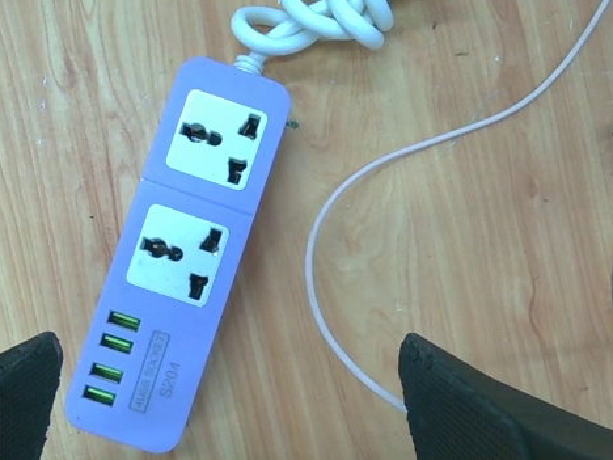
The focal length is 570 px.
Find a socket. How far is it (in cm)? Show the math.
Position in the image: (146, 354)
Edges: (115, 441), (241, 71)
Size in the image = √((241 - 115)² + (441 - 71)²) = 391 px
True size ≈ 15.7 cm
Distance from the camera = focal length · true size / size in the image = 570 · 15.7 / 391 = 22.9 cm
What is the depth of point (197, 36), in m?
0.261
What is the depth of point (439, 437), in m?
0.116
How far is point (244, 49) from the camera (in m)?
0.261
